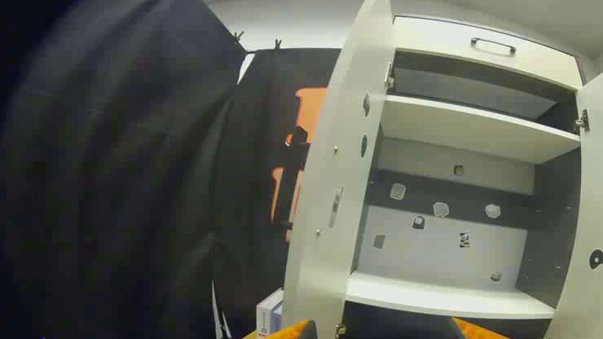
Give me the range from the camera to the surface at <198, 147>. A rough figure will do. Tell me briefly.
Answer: Relative to the camera, the surface at <198, 147> sits at a depth of 1015 mm.
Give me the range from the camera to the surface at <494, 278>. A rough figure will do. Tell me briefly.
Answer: Relative to the camera, the surface at <494, 278> sits at a depth of 532 mm.
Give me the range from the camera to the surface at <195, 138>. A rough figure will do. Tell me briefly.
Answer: Relative to the camera, the surface at <195, 138> sits at a depth of 994 mm.
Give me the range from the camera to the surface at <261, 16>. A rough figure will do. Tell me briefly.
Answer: Relative to the camera, the surface at <261, 16> sits at a depth of 1464 mm.
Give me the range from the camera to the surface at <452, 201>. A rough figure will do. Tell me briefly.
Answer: Relative to the camera, the surface at <452, 201> sits at a depth of 633 mm.
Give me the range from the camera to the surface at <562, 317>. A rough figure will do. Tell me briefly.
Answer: Relative to the camera, the surface at <562, 317> sits at a depth of 219 mm.
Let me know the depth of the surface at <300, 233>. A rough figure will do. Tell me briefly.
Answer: In this image, the depth of the surface at <300, 233> is roughly 237 mm.
